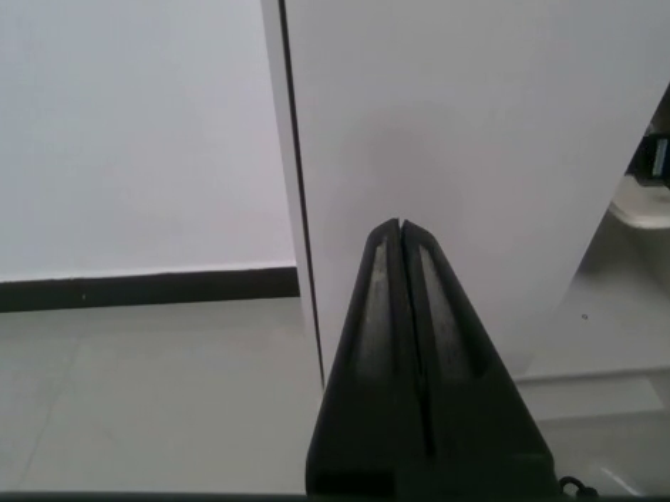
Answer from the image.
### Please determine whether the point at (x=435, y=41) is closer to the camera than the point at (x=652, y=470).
yes

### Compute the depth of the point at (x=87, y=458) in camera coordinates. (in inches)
24.3 inches

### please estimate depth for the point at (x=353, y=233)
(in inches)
13.4 inches

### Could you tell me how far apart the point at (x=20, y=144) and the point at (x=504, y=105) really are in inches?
22.4 inches

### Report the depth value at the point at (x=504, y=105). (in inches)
10.8 inches

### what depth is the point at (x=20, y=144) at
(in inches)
22.8 inches

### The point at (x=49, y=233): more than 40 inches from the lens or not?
no

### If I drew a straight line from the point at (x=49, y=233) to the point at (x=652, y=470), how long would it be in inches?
34.3 inches

